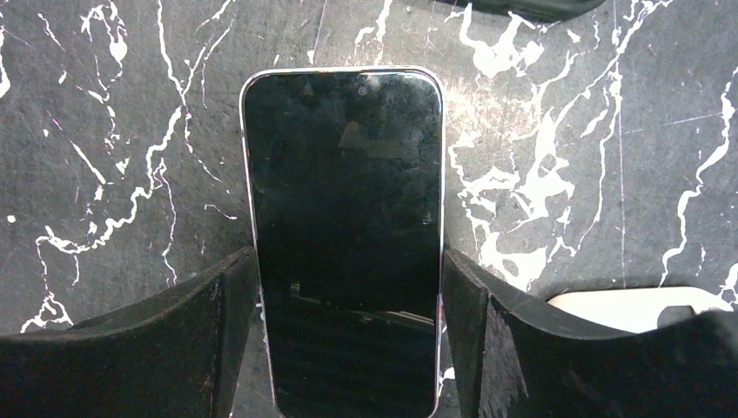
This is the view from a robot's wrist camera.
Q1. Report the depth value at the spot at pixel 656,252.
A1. 15.3 centimeters.

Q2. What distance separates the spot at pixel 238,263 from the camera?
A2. 12.4 centimeters.

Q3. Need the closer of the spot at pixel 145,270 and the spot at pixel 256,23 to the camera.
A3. The spot at pixel 256,23.

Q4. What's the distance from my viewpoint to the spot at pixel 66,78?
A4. 13.6 centimeters.

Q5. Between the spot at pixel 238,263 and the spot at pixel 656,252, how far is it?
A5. 16.3 centimeters.

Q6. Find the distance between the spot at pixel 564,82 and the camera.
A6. 13.7 centimeters.

